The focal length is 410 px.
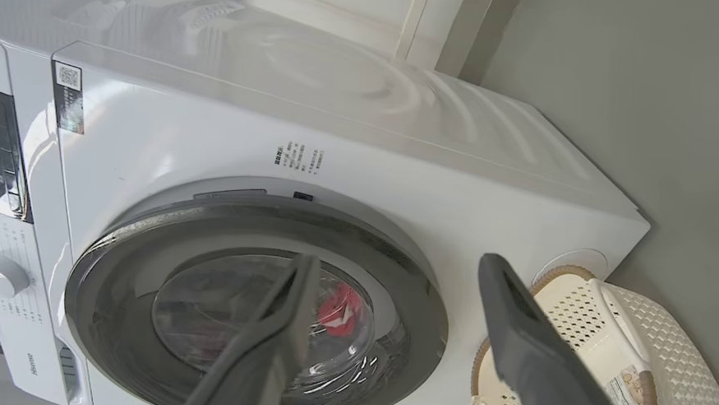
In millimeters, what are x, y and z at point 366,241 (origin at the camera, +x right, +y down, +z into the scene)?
(8, 43, 425)

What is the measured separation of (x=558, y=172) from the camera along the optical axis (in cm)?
52.3

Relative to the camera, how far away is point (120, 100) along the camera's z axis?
383mm

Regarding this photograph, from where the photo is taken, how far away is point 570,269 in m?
0.459

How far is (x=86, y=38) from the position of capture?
0.409 m

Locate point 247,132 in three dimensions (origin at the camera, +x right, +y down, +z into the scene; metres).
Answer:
(-0.111, -0.069, 0.406)

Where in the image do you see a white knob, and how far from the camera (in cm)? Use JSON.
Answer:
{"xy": [2, 275], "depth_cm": 49.8}

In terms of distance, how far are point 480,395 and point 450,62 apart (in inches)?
36.82

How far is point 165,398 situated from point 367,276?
37.6cm

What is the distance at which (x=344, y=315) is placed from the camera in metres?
0.644

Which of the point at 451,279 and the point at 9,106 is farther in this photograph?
the point at 451,279

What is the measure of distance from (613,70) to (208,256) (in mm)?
697

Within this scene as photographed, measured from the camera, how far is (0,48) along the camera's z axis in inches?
14.19

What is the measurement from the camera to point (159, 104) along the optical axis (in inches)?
15.21

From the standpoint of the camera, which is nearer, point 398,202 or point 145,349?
point 398,202

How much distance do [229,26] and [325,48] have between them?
15.4cm

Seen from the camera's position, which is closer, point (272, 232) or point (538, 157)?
point (272, 232)

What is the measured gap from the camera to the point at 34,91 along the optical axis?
0.381m
